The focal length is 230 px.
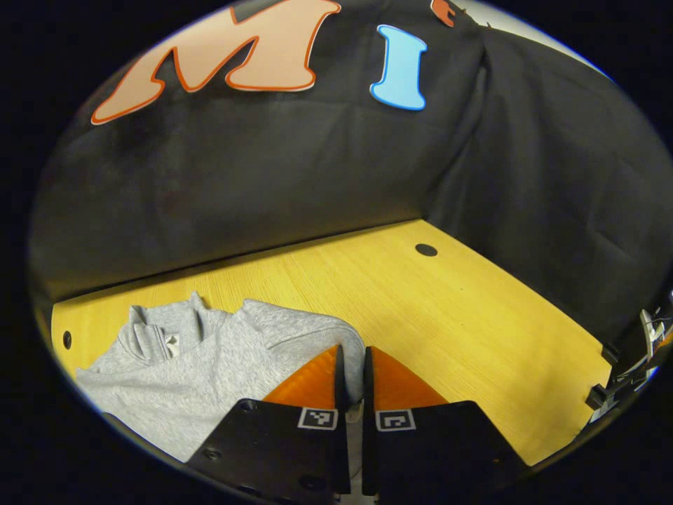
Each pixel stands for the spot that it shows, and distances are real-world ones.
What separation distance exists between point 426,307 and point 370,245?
0.611 feet

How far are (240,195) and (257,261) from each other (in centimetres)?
15.0

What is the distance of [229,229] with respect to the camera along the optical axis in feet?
1.00

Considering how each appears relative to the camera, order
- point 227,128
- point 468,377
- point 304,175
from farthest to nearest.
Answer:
1. point 304,175
2. point 227,128
3. point 468,377

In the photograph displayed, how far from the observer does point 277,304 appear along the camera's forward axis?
0.31 metres

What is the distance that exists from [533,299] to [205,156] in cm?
57.4

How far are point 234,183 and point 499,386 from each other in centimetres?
44.9

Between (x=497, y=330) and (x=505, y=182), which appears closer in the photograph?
(x=497, y=330)

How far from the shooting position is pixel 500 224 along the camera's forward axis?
18.70 inches

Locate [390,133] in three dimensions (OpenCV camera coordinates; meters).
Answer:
(0.092, -0.246, 0.345)

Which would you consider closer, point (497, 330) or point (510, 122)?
point (497, 330)

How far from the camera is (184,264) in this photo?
317 mm

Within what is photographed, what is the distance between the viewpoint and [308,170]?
31.1 cm

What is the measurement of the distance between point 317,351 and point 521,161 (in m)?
0.60

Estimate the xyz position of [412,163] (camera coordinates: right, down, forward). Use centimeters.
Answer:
(15.3, -21.2, 41.2)

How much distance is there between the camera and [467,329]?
254mm

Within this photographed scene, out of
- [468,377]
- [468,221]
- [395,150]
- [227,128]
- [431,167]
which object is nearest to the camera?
[468,377]

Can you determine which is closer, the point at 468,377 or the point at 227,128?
the point at 468,377

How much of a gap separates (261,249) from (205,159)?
20.6cm

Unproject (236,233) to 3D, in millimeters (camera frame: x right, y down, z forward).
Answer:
(-152, -32, 317)

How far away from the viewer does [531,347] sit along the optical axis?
0.661 feet

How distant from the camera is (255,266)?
1.244ft

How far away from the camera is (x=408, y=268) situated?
0.38 meters
